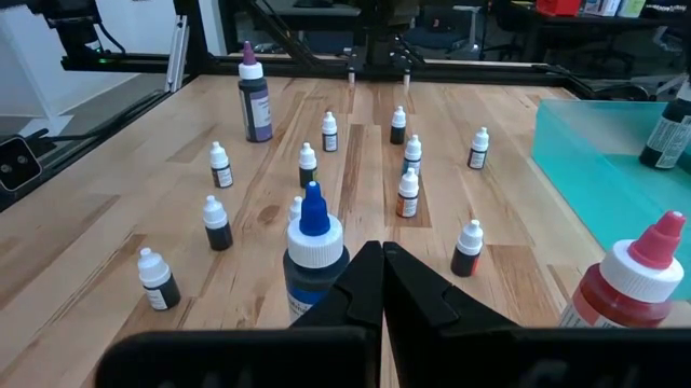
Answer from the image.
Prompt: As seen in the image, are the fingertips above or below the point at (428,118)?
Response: In the image, the fingertips are below the point at (428,118).

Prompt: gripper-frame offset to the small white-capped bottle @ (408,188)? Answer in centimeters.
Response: The gripper should go 4.1 cm to the right, 5.0 cm down and 20.5 cm forward.

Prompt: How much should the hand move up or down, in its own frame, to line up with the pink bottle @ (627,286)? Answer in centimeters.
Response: In the tool frame, the vertical correction needed to align with the pink bottle @ (627,286) is 3.6 cm down.

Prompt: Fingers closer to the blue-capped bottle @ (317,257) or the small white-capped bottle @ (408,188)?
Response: The blue-capped bottle.

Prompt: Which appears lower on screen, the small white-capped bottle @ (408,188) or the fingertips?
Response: In the picture, the fingertips appear lower than the small white-capped bottle @ (408,188).

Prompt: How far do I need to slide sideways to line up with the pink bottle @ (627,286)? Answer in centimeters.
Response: That's 11.3 cm to the right.

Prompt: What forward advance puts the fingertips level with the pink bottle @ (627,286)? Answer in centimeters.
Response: Estimated 3.5 cm.

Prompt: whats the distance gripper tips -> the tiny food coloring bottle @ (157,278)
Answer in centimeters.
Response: 19.0 cm in a straight line.

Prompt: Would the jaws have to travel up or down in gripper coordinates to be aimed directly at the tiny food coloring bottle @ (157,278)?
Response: Go down.

